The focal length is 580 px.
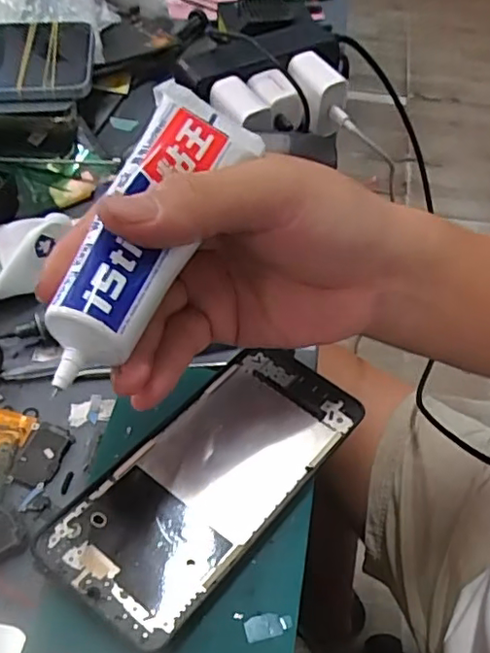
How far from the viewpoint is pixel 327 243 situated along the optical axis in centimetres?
23.8

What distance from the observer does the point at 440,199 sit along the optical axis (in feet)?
5.485

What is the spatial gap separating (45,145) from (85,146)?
0.088 feet

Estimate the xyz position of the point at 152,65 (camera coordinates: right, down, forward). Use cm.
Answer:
(-7.6, -20.8, 53.1)

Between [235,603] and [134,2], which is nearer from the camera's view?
[235,603]

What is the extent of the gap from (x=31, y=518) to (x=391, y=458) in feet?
1.254

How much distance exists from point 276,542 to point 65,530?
0.093m

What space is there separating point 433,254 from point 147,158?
0.487ft

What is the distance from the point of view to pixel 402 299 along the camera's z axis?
11.00 inches

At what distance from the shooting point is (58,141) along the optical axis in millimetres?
442

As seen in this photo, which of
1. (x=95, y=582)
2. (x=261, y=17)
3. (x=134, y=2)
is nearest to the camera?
(x=95, y=582)

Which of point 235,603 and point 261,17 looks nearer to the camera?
point 235,603

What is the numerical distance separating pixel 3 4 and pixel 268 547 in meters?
0.464

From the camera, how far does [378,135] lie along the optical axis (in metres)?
1.746

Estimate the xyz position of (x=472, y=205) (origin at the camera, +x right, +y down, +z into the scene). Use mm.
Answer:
(620, -311, 1651)

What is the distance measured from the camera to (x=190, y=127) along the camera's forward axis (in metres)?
0.238

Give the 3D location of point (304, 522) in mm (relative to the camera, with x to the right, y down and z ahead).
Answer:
(27, 90, 252)

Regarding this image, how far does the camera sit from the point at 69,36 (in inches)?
19.04

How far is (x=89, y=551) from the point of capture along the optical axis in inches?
9.20

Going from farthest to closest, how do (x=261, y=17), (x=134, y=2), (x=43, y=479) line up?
(x=134, y=2)
(x=261, y=17)
(x=43, y=479)

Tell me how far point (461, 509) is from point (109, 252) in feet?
1.398

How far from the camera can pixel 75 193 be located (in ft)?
1.402
